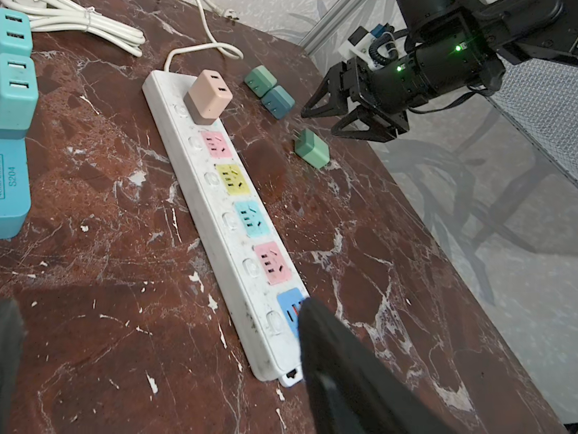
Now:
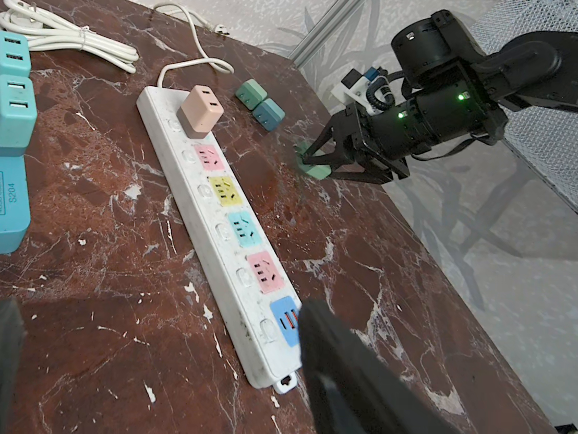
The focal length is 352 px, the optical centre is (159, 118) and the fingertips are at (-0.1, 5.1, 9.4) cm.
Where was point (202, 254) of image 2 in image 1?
[208, 243]
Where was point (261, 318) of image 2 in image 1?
[267, 310]
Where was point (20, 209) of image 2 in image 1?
[20, 193]
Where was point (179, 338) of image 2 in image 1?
[183, 328]
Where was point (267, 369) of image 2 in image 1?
[273, 362]
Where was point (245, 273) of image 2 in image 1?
[252, 264]
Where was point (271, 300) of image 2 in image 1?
[278, 292]
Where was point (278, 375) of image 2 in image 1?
[284, 368]
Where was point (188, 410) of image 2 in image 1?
[191, 401]
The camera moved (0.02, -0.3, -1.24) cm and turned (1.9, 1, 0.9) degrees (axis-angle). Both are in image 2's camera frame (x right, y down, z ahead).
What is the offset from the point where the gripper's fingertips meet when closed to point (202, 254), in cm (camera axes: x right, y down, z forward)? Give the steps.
Same point in image 1: (208, 243)
Lens distortion: small
Corrected for the turn = (208, 243) rotated by (-1.9, -1, -0.9) degrees = (204, 255)
Shift in x = 204 - 202 = 2 px, too small to triangulate
Depth by eye ≈ 33.8 cm
Right of the camera ≈ 4.1 cm
Down from the camera ≈ 12.2 cm
From the fingertips = (right, down, depth) - fingertips = (4.1, 12.2, 33.8) - (-0.1, 5.1, 9.4) = (4.2, 7.1, 24.4) cm
Would the fingertips close on that exact spot? no
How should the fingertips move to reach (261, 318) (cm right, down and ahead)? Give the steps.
Same point in image 1: (267, 310)
Lens distortion: small
Corrected for the turn = (267, 310) rotated by (-1.9, -1, -0.9) degrees = (265, 323)
Shift in y = 323 - 318 = 5 px, too small to triangulate
Depth by eye ≈ 30.2 cm
Right of the camera ≈ 8.7 cm
Down from the camera ≈ 16.0 cm
From the fingertips = (right, down, depth) - fingertips = (8.7, 16.0, 30.2) - (-0.1, 5.1, 9.4) = (8.8, 10.9, 20.8) cm
Would the fingertips close on that exact spot? no
